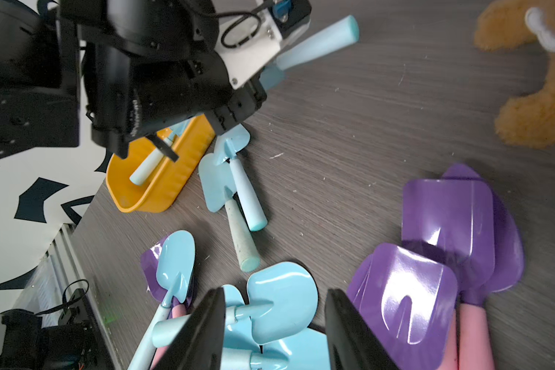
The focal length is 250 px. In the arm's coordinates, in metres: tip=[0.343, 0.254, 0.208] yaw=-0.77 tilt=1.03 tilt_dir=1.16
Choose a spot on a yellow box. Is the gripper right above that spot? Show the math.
Yellow box: at (150, 198)
Spot straight below the gripper: (373, 297)
Offset right in the image ~ -0.316 m
Offset up in the image ~ 0.129 m
Image right, in the arm's axes = (cos(yaw), sin(yaw)) = (cos(-0.77), sin(-0.77)) = (0.718, -0.696)
Image up, in the arm's axes = (-sin(yaw), cos(yaw)) = (0.696, 0.718)
Move = offset right * image right + offset up * image up = -0.316 * (0.718, -0.696) + 0.129 * (0.696, 0.718) = (-0.137, 0.313) m
Goal = tip + move = (0.343, 0.254) + (-0.137, 0.313) = (0.206, 0.567) m
Length of the move = sqrt((-0.137)**2 + 0.313**2) = 0.342 m
Lined up (within 0.02 m)? 0.342 >= 0.02, so no
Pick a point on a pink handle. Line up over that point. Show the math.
Pink handle: at (470, 365)
Spot straight below the gripper: (373, 297)
Offset right in the image ~ 0.062 m
Offset up in the image ~ -0.041 m
Image right, in the arm's axes = (cos(yaw), sin(yaw)) = (cos(-0.77), sin(-0.77)) = (0.718, -0.696)
Image up, in the arm's axes = (-sin(yaw), cos(yaw)) = (0.696, 0.718)
Move = offset right * image right + offset up * image up = 0.062 * (0.718, -0.696) + (-0.041) * (0.696, 0.718) = (0.016, -0.073) m
Goal = tip + move = (0.343, 0.254) + (0.016, -0.073) = (0.359, 0.181) m
Length of the move = sqrt(0.016**2 + (-0.073)**2) = 0.075 m
Lined up before moving (within 0.02 m)? 0.075 >= 0.02, so no
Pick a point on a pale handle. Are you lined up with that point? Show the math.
Pale handle: at (253, 213)
Spot straight below the gripper: (373, 297)
Offset right in the image ~ -0.135 m
Offset up in the image ~ 0.089 m
Image right, in the arm's axes = (cos(yaw), sin(yaw)) = (cos(-0.77), sin(-0.77)) = (0.718, -0.696)
Image up, in the arm's axes = (-sin(yaw), cos(yaw)) = (0.696, 0.718)
Move = offset right * image right + offset up * image up = -0.135 * (0.718, -0.696) + 0.089 * (0.696, 0.718) = (-0.035, 0.158) m
Goal = tip + move = (0.343, 0.254) + (-0.035, 0.158) = (0.308, 0.412) m
Length of the move = sqrt((-0.035)**2 + 0.158**2) = 0.162 m
Lined up (within 0.02 m)? 0.162 >= 0.02, so no
